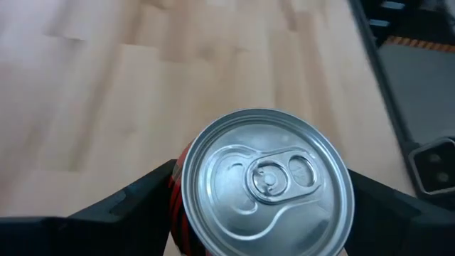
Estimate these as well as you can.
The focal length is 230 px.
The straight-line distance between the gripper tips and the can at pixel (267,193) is 3.3 cm.
